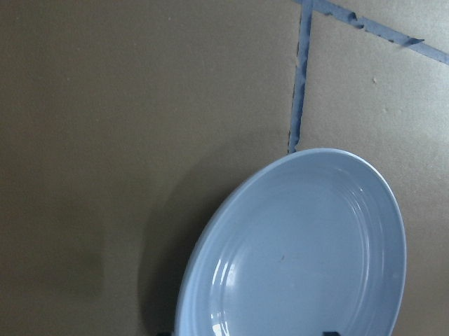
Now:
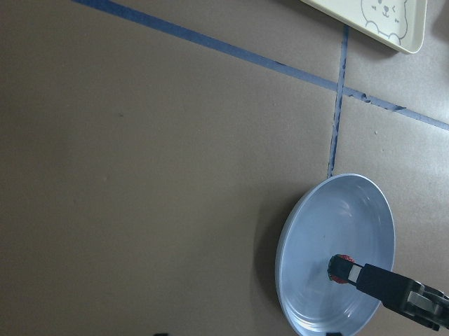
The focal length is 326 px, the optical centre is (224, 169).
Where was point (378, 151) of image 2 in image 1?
[378, 111]
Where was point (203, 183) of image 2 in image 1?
out of view
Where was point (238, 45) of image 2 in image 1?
out of view
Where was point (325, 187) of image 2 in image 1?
[280, 175]
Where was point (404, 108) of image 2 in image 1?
[421, 41]
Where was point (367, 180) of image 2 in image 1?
[360, 161]
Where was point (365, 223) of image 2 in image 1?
[358, 229]
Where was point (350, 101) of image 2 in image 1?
[327, 24]
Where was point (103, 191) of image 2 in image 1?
out of view
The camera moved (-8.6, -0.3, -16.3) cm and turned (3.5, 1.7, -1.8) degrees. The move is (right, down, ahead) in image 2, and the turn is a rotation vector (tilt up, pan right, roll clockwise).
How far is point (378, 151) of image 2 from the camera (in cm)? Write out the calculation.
Match in image 1: (378, 111)
Lens distortion: small
With the camera's turn undone = (378, 111) rotated by (-3.5, -1.7, 1.8) degrees = (366, 137)
Shift in y = 137 - 151 = -14 px
Pixels from centre = 137 - 169 = -32 px
Depth = (focal length * move down - pixels from centre * move ahead) / shift = (326 * (-0.3) - (-32) * (-16.3)) / (-14) = (-97.8 - 521.6) / (-14) = -619.4 / (-14) = 44.2 cm
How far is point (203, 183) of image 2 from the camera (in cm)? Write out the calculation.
Match in image 1: out of view, so can't triangulate
Depth ≈ 30.6 cm
